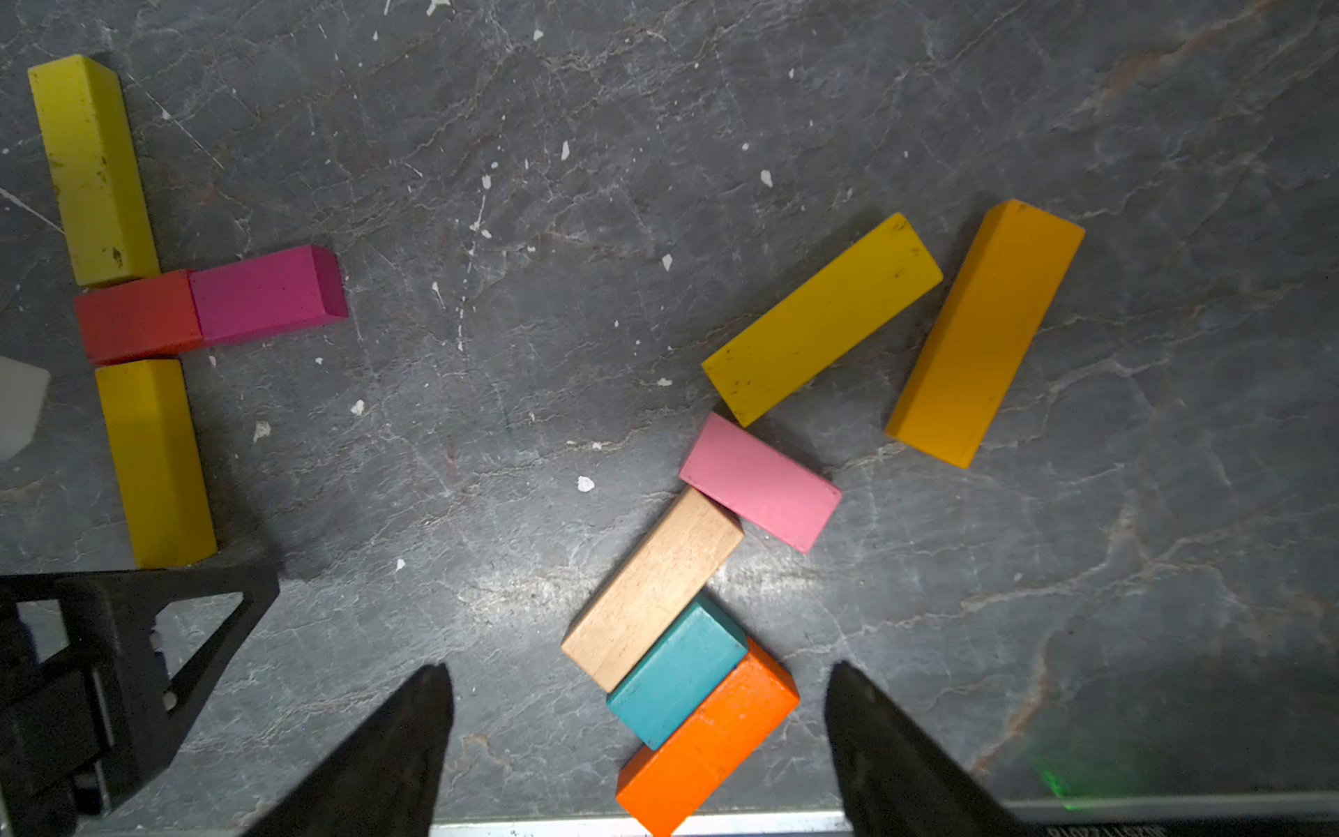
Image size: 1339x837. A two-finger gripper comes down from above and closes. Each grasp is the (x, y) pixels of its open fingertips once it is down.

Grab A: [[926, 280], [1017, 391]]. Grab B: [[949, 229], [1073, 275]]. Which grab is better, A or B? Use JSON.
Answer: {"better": "B", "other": "blocked"}

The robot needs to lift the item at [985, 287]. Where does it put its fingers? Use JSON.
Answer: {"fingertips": [[858, 417], [1054, 329]]}

